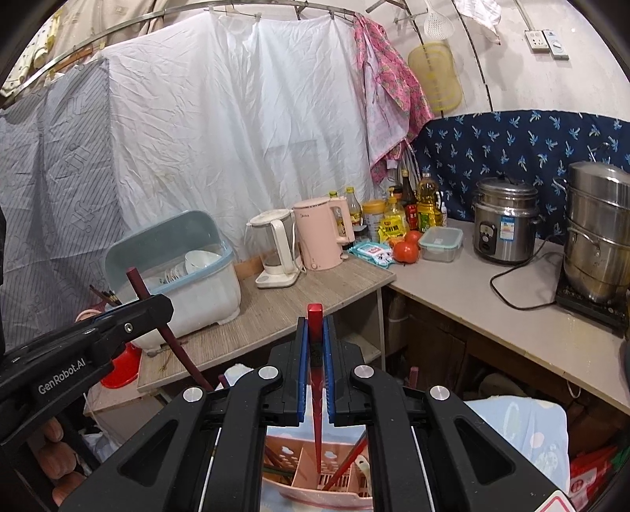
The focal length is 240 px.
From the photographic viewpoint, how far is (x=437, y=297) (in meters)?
0.61

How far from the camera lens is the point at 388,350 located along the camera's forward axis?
982mm

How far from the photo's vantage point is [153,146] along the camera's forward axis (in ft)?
2.00

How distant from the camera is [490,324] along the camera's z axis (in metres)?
0.46

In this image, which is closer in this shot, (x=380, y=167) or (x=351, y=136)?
(x=351, y=136)

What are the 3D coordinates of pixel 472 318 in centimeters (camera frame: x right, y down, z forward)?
(37.9, 13.0, 50.0)

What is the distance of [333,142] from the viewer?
3.119 feet

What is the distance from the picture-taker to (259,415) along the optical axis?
62mm

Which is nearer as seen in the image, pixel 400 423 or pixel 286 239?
pixel 400 423

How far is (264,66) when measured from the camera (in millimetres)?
721

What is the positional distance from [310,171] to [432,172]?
0.65 m

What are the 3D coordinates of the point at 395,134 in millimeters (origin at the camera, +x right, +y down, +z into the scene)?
(375, -624, 1005)

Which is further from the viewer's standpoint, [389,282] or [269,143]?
[269,143]

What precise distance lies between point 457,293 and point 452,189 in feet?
2.29

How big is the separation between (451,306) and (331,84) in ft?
3.23

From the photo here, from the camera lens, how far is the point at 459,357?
704 mm

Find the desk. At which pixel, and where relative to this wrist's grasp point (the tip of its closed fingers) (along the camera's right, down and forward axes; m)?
(276, 303), offset (-0.121, 0.076, 0.582)

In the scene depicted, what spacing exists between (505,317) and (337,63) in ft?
3.81
